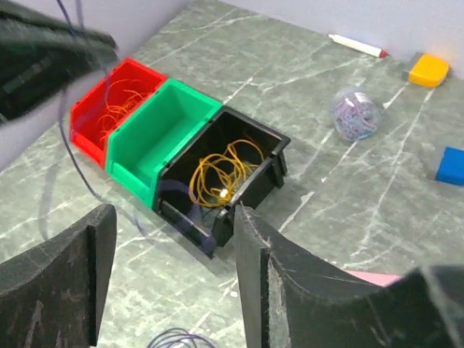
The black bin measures 12.7 centimetres across.
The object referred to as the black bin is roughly 18.5 centimetres long.
